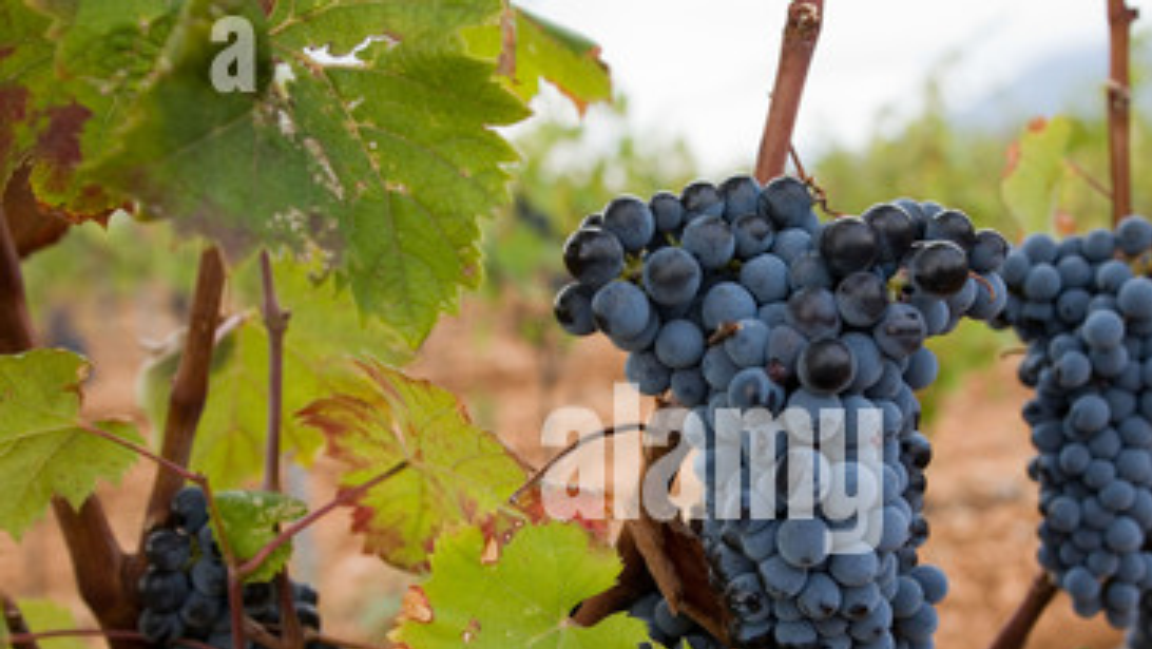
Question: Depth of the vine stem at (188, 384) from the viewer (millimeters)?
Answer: About 648 millimeters

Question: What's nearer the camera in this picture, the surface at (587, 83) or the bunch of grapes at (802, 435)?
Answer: The bunch of grapes at (802, 435)

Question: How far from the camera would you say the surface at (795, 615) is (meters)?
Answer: About 0.54 meters

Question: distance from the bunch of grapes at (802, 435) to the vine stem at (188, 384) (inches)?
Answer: About 10 inches

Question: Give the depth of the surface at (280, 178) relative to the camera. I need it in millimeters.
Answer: About 508 millimeters

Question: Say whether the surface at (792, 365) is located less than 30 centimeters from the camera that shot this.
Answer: Nope

